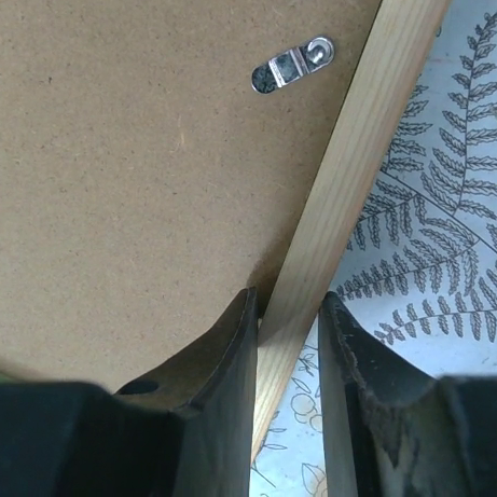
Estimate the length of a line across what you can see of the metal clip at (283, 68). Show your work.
Physical size ≈ 2.4 cm
Edges: (252, 83), (333, 45)
Apparent size = sqrt((333 - 252)^2 + (83 - 45)^2) = 89 px
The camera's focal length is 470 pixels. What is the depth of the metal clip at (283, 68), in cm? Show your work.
Depth = focal length * physical size / apparent size = 470 * 2.4 / 89 = 12.7 cm
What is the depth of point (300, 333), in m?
0.14
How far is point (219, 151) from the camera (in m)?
0.14
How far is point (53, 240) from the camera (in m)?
0.15
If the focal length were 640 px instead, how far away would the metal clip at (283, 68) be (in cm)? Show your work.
Depth = focal length * physical size / apparent size = 640 * 2.4 / 89 = 17.3 cm
